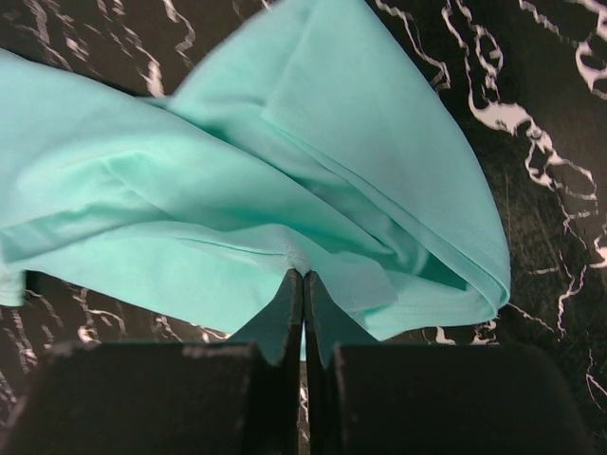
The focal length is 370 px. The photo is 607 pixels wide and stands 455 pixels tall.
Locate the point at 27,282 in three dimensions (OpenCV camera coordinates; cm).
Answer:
(-27.6, 5.0, 36.2)

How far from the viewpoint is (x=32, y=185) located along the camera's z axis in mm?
296

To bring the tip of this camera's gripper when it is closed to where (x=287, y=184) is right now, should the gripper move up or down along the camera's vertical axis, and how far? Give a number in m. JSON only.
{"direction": "up", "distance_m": 0.050}

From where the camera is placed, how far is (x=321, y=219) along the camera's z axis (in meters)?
0.236

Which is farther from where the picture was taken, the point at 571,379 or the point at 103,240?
the point at 103,240

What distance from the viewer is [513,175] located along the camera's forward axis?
0.706 ft

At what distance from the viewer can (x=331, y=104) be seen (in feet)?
0.748

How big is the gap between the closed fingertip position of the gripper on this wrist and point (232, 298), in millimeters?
138

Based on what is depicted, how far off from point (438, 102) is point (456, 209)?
62mm

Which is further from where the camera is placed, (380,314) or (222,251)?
(222,251)

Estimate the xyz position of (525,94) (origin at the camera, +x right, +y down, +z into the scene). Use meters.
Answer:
(0.122, -0.077, 0.205)

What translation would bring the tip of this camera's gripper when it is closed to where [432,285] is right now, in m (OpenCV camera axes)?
(0.077, 0.013, 0.073)

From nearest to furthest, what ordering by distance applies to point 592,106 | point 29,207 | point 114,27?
1. point 592,106
2. point 114,27
3. point 29,207

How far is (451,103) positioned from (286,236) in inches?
4.98

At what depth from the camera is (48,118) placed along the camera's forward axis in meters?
0.293

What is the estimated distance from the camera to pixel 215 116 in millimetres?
249

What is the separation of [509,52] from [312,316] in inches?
7.73

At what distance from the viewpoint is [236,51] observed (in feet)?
0.790

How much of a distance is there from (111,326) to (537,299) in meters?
0.343

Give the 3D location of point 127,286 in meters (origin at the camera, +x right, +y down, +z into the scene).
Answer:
(-0.148, 0.045, 0.305)

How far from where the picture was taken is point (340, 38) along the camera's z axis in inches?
8.68

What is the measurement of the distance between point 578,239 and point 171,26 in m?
0.300

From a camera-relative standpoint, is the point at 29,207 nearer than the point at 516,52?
No

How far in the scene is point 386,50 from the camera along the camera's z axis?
0.703 feet

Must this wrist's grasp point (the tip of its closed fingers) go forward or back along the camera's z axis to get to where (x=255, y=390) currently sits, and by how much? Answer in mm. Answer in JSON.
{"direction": "back", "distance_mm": 108}

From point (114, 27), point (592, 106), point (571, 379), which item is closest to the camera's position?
point (592, 106)

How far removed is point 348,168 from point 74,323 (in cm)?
30.6
